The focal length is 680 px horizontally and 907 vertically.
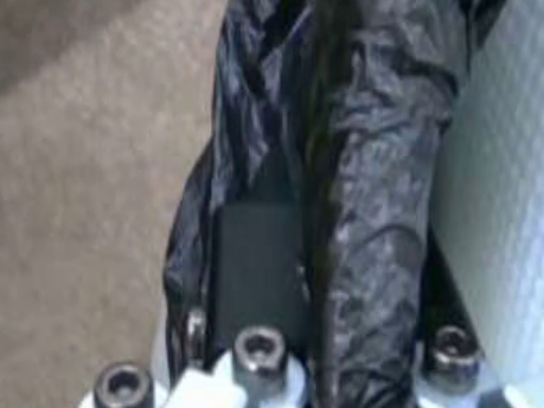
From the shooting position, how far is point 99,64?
1.856 feet

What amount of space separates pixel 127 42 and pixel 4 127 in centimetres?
12.2

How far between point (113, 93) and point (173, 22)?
84mm

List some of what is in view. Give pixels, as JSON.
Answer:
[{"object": "black bag liner", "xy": [374, 38]}]

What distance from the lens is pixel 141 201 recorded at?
53.2cm

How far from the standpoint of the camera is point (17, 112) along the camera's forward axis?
52.3 centimetres

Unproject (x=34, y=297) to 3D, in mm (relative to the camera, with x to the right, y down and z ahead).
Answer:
(-168, 49, 475)

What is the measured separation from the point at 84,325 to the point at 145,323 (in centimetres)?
4.4

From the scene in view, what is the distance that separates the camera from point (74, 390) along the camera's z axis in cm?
46.2

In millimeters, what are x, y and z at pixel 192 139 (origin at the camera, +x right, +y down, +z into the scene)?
(-67, -41, 569)

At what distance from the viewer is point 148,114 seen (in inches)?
22.18

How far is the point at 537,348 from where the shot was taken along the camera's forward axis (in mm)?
132

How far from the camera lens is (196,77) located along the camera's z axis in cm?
59.5

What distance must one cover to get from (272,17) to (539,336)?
2.65 inches

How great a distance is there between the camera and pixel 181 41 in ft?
1.980
